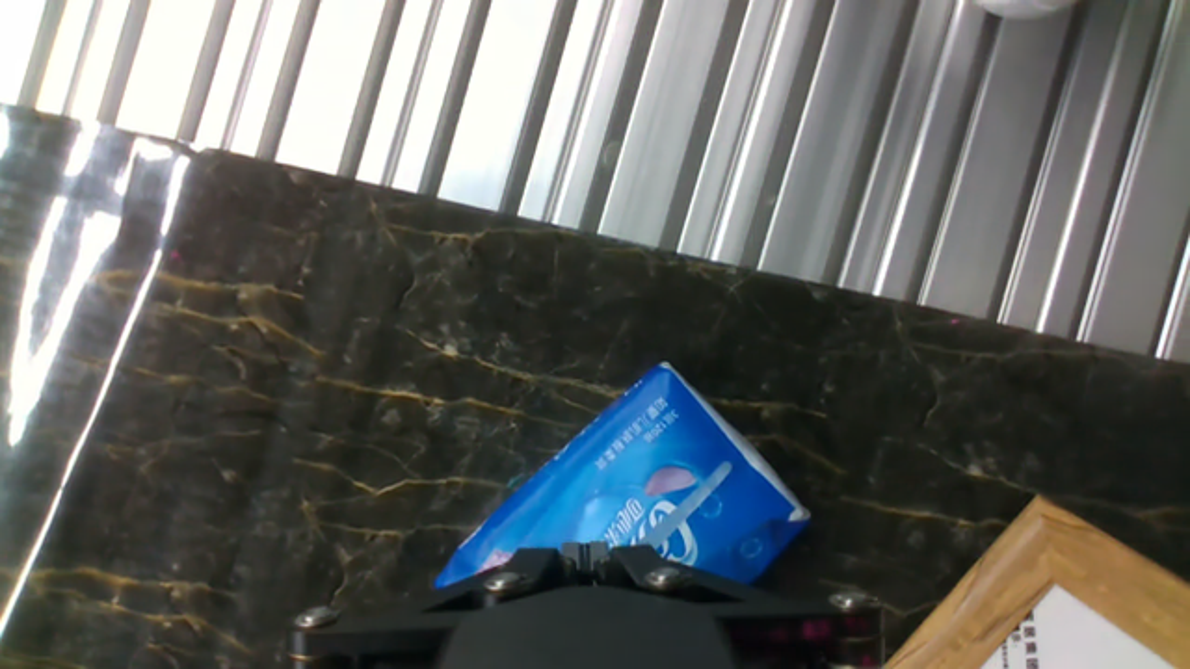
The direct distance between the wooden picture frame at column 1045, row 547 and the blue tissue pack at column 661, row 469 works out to 18 centimeters.
